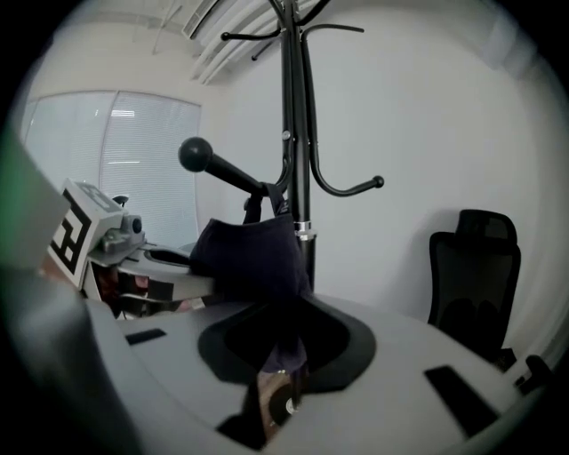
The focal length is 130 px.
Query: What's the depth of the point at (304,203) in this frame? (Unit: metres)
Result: 0.174
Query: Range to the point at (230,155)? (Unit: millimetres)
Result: 1310
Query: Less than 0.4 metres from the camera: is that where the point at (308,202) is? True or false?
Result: true
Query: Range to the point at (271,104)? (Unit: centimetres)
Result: 92.5
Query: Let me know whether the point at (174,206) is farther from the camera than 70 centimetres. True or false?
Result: true
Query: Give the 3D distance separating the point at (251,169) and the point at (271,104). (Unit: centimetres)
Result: 61.2
